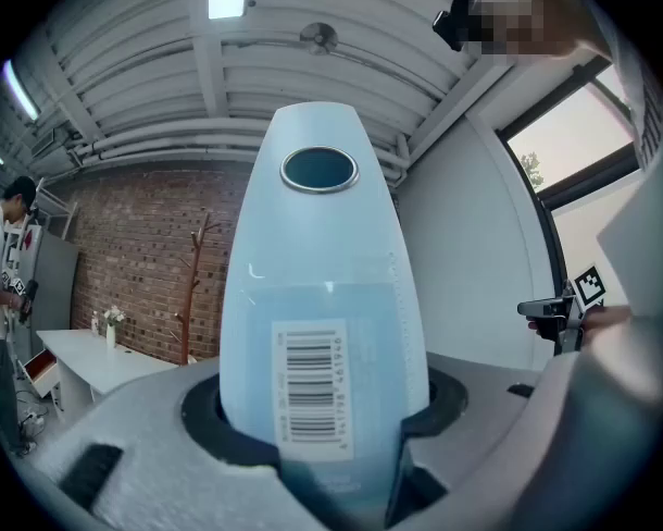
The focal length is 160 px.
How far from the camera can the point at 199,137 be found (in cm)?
94.4

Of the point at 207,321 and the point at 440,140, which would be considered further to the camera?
the point at 440,140

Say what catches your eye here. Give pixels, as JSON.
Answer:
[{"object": "pale blue flat rectangular box", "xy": [316, 305]}]

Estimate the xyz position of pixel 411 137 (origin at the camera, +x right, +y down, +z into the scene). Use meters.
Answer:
(0.809, -1.284, 1.317)

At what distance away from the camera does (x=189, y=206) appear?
3.608 feet

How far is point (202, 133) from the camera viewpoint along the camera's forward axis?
1000 mm

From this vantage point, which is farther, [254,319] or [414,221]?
[414,221]

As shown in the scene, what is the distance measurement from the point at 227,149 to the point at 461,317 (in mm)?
2274

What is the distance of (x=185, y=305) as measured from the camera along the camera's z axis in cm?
63.8

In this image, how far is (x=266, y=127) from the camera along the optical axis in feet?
3.200

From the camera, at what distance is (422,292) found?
4.174 ft

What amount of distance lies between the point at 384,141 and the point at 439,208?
2.974 feet

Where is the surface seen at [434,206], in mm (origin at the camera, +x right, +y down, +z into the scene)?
(896, -517, 1260)

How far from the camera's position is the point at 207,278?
3.464 ft

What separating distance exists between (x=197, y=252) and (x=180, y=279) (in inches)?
22.24

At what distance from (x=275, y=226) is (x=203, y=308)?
4.402ft

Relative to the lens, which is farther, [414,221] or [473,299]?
[414,221]

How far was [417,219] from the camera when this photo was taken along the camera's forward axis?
4.701ft
